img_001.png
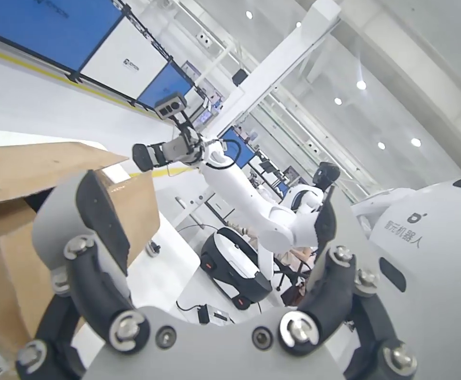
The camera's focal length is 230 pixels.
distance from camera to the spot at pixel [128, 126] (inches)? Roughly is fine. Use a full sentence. In camera coordinates, the spot at pixel [128, 126] has a depth of 124 inches.
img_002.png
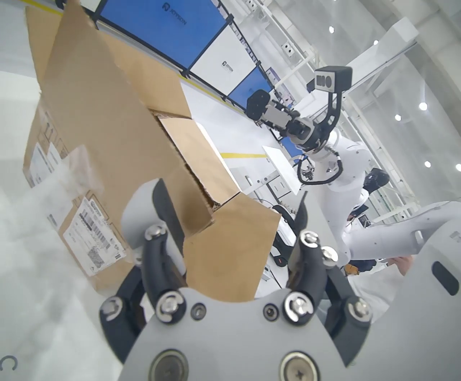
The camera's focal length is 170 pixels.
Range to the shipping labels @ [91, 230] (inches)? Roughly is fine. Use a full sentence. Looking through the camera, the shipping labels @ [91, 230] are about 8 inches away.
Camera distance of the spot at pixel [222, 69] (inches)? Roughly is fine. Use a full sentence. Looking through the camera, the spot at pixel [222, 69] is about 124 inches away.
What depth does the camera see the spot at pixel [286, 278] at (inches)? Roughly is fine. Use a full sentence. As far as I can tell, the spot at pixel [286, 278] is 79 inches from the camera.
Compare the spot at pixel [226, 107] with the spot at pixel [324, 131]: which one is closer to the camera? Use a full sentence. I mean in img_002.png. Comparing the spot at pixel [226, 107] and the spot at pixel [324, 131], the smaller distance from the camera belongs to the spot at pixel [324, 131].
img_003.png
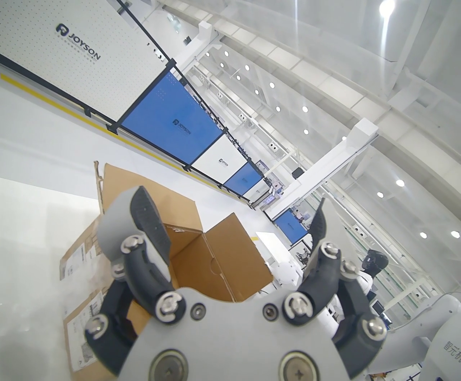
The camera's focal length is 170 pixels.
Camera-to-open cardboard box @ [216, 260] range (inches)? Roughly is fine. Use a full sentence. In camera coordinates, the open cardboard box @ [216, 260] has a depth of 20 inches.
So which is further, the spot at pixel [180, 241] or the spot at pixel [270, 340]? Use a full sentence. Between the spot at pixel [180, 241] and the spot at pixel [270, 340], the greater distance from the camera belongs to the spot at pixel [180, 241].
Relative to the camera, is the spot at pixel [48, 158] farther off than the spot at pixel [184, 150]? Nope
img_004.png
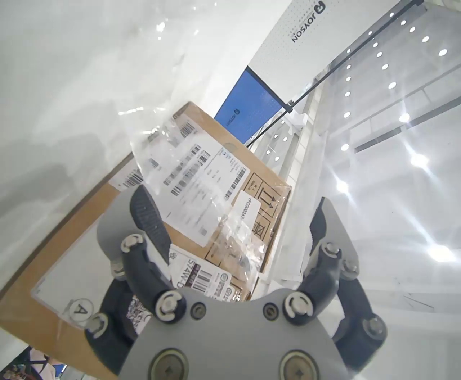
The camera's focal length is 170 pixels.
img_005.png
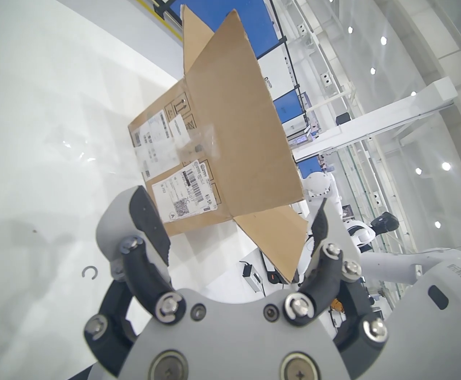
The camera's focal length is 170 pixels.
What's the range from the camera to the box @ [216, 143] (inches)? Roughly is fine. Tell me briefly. The box @ [216, 143] appears at a camera distance of 10 inches.
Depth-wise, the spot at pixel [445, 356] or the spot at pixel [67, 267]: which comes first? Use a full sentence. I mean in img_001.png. For the spot at pixel [445, 356] versus the spot at pixel [67, 267], closer to the camera is the spot at pixel [67, 267].
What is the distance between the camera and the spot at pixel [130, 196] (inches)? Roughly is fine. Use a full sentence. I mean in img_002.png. Measured from the camera, the spot at pixel [130, 196] is 6 inches away.
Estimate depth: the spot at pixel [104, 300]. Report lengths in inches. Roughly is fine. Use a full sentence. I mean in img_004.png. The depth at the spot at pixel [104, 300] is 3 inches.
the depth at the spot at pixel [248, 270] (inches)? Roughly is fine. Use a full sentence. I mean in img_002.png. The distance from the camera to the spot at pixel [248, 270] is 9 inches.
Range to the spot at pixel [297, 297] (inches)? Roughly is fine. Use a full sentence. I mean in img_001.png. The spot at pixel [297, 297] has a depth from the camera of 103 inches.
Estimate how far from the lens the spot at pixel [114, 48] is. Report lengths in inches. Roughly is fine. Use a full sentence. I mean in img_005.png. Along the camera's viewing axis, the spot at pixel [114, 48] is 14 inches out.
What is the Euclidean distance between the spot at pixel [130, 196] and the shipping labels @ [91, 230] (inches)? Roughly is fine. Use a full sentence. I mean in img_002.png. A straight line from the spot at pixel [130, 196] to the shipping labels @ [91, 230] would be 4 inches long.
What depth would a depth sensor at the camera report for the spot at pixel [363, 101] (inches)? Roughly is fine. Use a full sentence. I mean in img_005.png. The distance from the camera to the spot at pixel [363, 101] is 200 inches.
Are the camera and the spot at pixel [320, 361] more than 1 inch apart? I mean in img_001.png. Yep
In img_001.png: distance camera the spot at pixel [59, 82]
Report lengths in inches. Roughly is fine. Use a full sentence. The distance between the lens and the spot at pixel [59, 82] is 93 inches.
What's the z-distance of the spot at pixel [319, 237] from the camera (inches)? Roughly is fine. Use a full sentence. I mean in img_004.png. The distance from the camera to the spot at pixel [319, 237] is 4 inches.
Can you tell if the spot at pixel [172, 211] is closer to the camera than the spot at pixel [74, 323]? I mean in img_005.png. Nope
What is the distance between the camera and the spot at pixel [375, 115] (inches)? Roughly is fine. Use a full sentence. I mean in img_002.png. The distance between the lens and the spot at pixel [375, 115] is 207 inches.
